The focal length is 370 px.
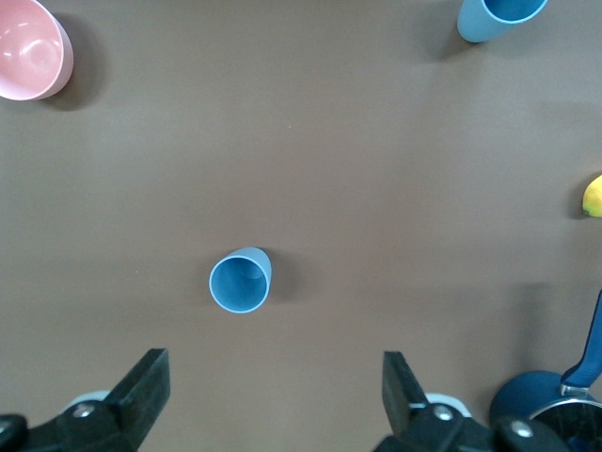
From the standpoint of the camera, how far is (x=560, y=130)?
521mm

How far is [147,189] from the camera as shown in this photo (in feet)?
1.840

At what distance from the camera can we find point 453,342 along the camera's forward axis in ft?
1.906

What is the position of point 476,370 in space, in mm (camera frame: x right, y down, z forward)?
(282, 233, 588)

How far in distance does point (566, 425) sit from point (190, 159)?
0.692 meters

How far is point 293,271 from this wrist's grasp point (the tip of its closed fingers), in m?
0.409

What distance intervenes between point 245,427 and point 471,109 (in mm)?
627

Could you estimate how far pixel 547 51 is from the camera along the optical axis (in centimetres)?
50.5

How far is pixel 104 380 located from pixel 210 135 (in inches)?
17.91

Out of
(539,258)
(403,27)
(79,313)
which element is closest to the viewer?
(403,27)

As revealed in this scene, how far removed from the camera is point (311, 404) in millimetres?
610

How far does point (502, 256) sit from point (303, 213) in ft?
1.027

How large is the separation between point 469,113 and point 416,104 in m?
0.078

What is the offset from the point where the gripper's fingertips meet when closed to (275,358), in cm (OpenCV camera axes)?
(-3.6, 15.5, 43.4)

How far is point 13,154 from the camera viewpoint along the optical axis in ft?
1.838

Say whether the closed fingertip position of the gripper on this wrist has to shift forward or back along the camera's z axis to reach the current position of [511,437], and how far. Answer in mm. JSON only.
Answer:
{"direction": "back", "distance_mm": 71}

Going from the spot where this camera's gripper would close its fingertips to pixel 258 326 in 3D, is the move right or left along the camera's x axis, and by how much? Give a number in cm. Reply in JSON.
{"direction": "left", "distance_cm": 6.2}

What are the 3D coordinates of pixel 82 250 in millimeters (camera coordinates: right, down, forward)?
(-356, 36, 581)

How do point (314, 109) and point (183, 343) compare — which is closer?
point (314, 109)

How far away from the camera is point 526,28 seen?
1.644ft

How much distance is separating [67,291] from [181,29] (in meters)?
0.451

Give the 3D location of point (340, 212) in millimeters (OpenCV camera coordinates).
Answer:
(57, -23, 554)

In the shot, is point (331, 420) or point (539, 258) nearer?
point (539, 258)

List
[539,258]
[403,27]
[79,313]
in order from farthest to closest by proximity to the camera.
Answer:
[79,313] > [539,258] > [403,27]

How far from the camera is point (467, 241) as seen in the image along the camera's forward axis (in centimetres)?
55.3

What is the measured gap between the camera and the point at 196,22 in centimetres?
51.8
